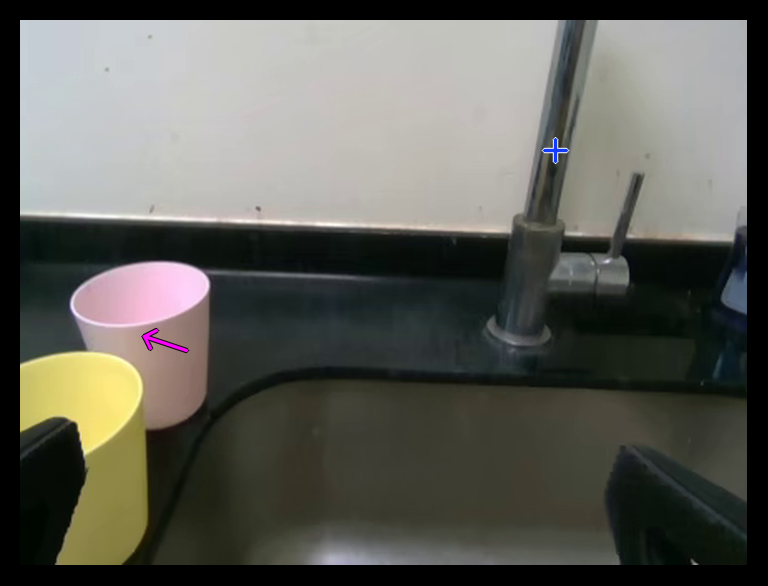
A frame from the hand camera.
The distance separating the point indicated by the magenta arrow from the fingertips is 22 centimetres.
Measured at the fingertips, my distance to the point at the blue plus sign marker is 32 centimetres.
